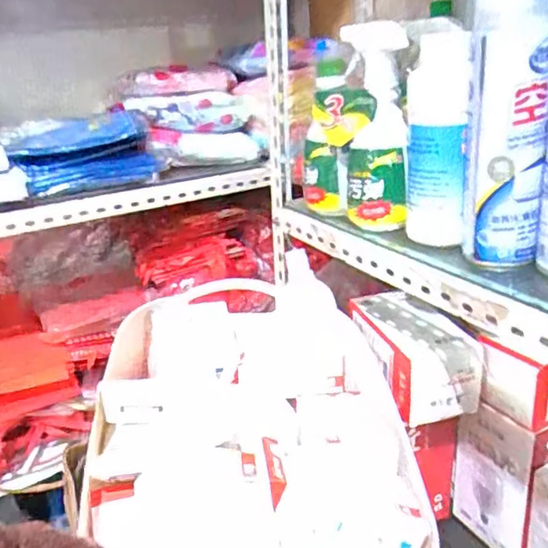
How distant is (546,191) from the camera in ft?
1.54

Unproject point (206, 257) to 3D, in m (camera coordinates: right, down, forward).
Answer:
(-0.119, -0.028, 1.015)

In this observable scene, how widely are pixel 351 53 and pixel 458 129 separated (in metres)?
0.15

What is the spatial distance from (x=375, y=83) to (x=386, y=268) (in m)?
0.18

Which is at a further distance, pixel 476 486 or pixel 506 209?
pixel 476 486

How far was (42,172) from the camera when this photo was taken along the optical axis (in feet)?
2.68

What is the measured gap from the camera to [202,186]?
91.6 cm

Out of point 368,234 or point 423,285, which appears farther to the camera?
point 368,234

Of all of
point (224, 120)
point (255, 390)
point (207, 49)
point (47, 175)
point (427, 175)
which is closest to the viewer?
point (427, 175)

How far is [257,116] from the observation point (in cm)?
106.2

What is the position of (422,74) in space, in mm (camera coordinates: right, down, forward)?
(136, -183, 528)

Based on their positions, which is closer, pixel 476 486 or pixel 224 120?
pixel 476 486

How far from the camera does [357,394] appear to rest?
609 mm

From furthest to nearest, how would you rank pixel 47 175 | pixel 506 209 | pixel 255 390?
pixel 47 175, pixel 255 390, pixel 506 209

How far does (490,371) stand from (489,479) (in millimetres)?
127

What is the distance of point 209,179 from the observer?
0.92 m

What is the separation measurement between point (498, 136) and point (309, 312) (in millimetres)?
305

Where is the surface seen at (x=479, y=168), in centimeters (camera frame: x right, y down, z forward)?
(17.2, -8.9, 48.2)

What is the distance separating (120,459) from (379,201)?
34.9 cm

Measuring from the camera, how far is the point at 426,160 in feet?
1.75

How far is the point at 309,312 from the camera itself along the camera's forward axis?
0.69 m

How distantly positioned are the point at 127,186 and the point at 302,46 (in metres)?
0.38

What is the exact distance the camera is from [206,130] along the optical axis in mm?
1009
